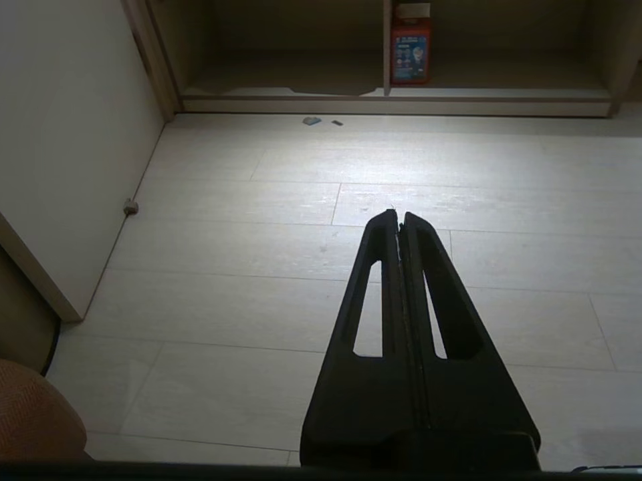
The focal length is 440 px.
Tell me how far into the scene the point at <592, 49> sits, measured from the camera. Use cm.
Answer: 157.1 cm.
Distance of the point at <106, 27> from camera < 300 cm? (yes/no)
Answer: Yes.
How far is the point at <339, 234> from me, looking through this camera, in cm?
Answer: 112.6 cm.
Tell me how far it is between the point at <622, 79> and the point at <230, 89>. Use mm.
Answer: 1385 mm.
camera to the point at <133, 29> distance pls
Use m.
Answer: 1.467 m.
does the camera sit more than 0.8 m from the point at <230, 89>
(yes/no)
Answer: Yes.
